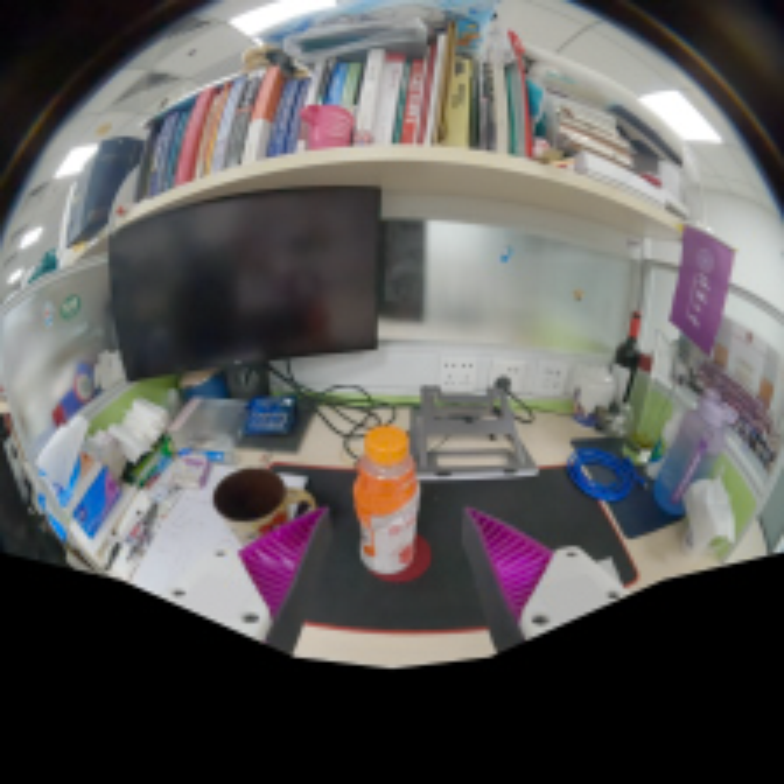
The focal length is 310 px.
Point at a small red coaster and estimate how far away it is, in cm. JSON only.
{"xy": [421, 561], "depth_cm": 34.1}
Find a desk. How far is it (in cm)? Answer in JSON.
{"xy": [526, 449], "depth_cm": 54.5}
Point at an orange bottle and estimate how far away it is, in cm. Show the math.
Pixel: (386, 502)
Opposite edges: (355, 500), (418, 500)
Size in pixels = 418 - 355 = 63 px
True size ~ 5.7 cm
Depth = focal length * true size / size in pixels = 310 * 5.7 / 63 = 28.0 cm
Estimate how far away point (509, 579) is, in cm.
8.2
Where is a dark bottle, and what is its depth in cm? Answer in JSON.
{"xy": [635, 365], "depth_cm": 55.0}
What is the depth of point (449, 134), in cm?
31.1
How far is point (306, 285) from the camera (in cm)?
51.4
